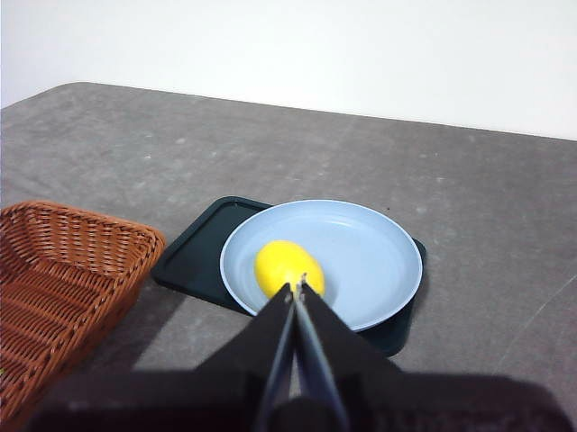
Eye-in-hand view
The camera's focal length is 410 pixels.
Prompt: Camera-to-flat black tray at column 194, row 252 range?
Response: ~458 mm.

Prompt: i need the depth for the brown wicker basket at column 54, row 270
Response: ~435 mm.

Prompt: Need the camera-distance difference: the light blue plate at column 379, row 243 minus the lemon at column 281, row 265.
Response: ~86 mm.

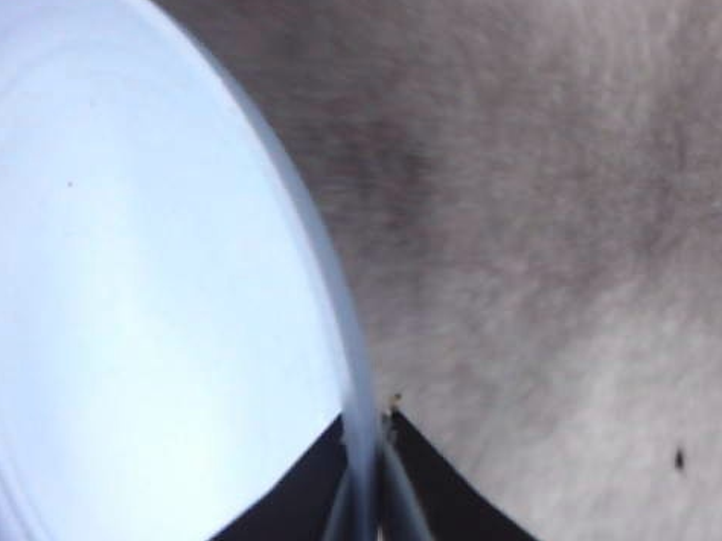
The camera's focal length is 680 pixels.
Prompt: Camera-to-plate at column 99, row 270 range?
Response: ~190 mm.

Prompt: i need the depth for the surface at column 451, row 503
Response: ~92 mm.

